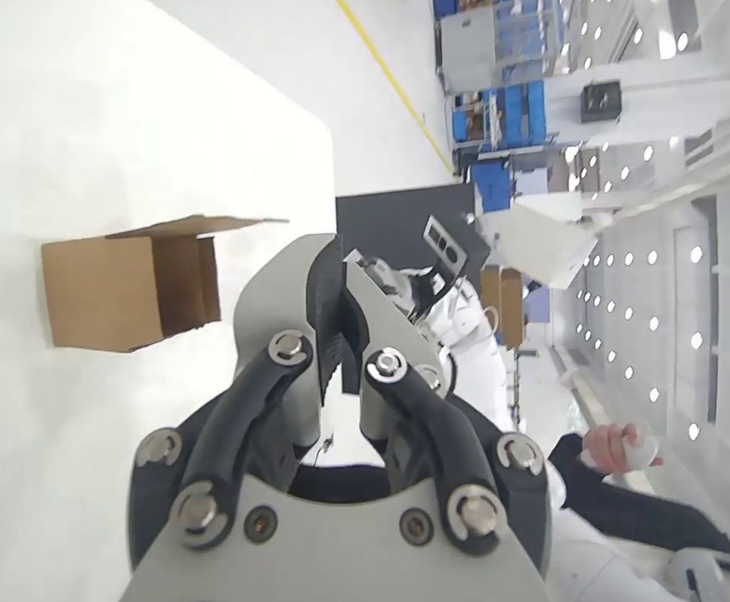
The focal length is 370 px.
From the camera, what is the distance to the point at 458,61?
5.203 m

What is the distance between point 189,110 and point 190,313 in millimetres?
246

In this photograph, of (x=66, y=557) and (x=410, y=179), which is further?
(x=410, y=179)

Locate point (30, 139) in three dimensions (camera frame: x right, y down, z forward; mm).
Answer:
(-252, -120, 239)

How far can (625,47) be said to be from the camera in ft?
17.035

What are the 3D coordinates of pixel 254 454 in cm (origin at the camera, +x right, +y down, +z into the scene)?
(-2.2, 3.0, 7.3)

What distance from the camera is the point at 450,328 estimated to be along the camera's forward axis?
477mm

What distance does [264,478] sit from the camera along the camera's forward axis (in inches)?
3.01

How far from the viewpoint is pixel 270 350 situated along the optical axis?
88 millimetres

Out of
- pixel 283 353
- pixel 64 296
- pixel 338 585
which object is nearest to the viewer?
pixel 338 585

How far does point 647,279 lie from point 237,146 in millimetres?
7757

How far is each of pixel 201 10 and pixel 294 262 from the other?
5.216ft

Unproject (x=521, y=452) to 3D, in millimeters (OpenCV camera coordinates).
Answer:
(30, 29, 75)

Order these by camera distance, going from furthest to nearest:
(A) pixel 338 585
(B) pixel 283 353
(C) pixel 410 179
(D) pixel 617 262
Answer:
(D) pixel 617 262 → (C) pixel 410 179 → (B) pixel 283 353 → (A) pixel 338 585

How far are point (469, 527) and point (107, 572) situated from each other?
400 mm

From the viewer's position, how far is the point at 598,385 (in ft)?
22.268

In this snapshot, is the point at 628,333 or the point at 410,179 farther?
the point at 628,333

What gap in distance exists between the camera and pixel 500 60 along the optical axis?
5160 millimetres

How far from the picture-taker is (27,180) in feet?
0.788

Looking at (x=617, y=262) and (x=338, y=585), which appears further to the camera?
(x=617, y=262)

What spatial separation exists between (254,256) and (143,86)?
0.777 ft

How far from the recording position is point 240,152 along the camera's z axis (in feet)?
1.507

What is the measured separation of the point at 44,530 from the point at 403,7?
4778mm
